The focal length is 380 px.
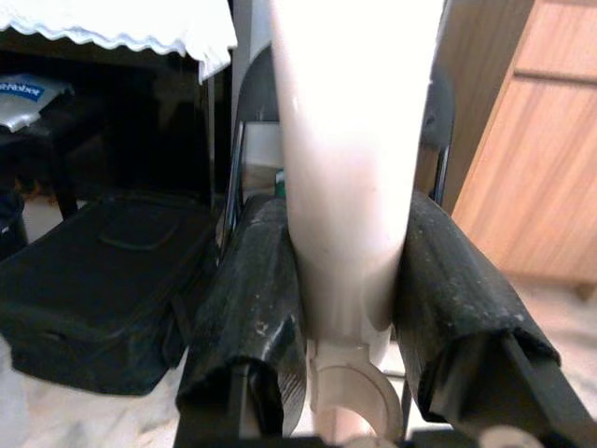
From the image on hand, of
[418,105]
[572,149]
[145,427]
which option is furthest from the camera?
[572,149]

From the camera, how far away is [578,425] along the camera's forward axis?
70 millimetres

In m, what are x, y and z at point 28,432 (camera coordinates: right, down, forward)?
(-0.579, 0.453, 0.801)

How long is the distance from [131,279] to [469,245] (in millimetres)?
894

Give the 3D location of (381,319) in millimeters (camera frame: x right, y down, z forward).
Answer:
(16, 20, 76)

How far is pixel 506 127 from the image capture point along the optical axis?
1.01 m

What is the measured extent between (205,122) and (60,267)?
516 millimetres

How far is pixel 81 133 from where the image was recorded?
980 millimetres

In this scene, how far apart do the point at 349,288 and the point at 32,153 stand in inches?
45.16

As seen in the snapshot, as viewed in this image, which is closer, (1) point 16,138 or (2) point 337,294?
(2) point 337,294

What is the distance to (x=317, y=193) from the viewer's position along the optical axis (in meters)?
0.06

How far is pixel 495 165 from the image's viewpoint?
1080 mm

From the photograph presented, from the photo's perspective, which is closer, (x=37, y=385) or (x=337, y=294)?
(x=337, y=294)

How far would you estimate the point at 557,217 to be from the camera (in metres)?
1.18

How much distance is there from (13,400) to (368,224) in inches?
43.17

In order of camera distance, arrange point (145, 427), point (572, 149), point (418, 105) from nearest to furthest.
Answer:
point (418, 105) < point (145, 427) < point (572, 149)

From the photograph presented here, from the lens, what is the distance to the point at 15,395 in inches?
33.52

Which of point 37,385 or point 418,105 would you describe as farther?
point 37,385

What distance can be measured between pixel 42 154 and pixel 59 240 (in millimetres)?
233

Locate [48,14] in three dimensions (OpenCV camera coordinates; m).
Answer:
(-0.557, -0.453, 0.831)

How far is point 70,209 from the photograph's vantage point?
105.6 cm

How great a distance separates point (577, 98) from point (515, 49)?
20.4cm

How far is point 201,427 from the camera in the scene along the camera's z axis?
0.08 metres
